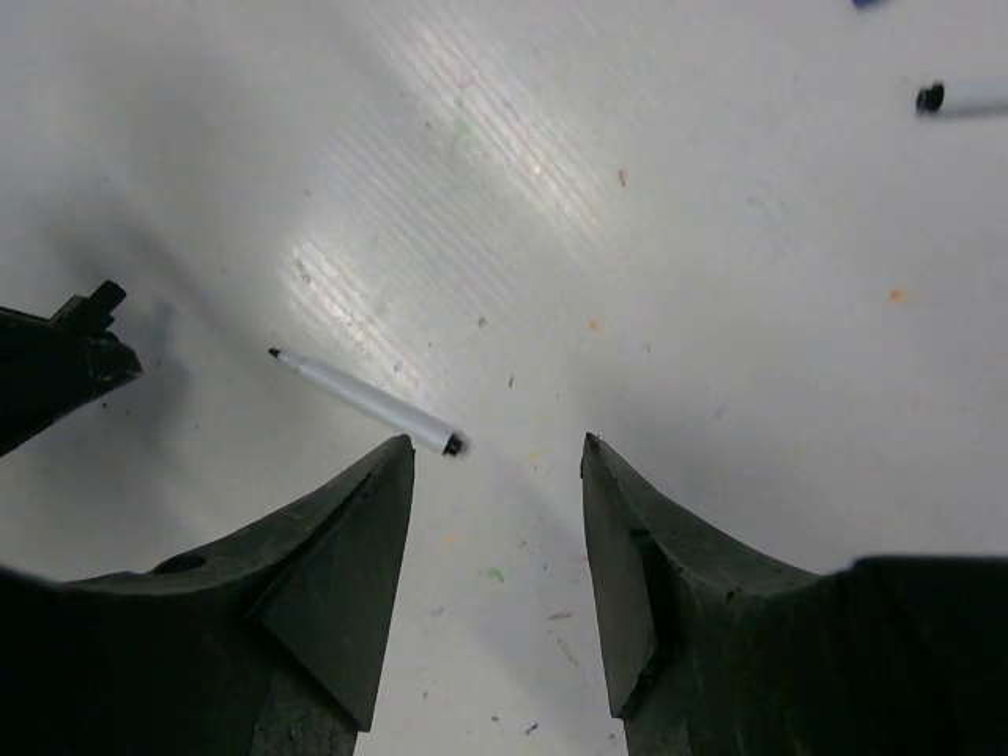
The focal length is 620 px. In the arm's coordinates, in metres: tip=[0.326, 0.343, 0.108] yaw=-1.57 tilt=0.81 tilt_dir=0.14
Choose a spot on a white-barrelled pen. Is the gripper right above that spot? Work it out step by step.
White-barrelled pen: at (380, 405)
Going straight down, the gripper lands at: (539, 403)
Error right in the image ≈ -0.065 m
Error up in the image ≈ -0.002 m
Image right, in the arm's axes = (cos(yaw), sin(yaw)) = (cos(-1.57), sin(-1.57)) = (0.001, -1.000)
Image up, in the arm's axes = (-sin(yaw), cos(yaw)) = (1.000, 0.001)
Move = error right × image right + error up × image up = -0.065 × (0.001, -1.000) + (-0.002) × (1.000, 0.001) = (-0.002, 0.065) m
Goal = tip + move = (0.326, 0.343) + (-0.002, 0.065) = (0.324, 0.408) m
Distance to move = √((-0.002)² + 0.065²) = 0.065 m
Lined up (within 0.02 m)? 0.065 ≥ 0.02, so no
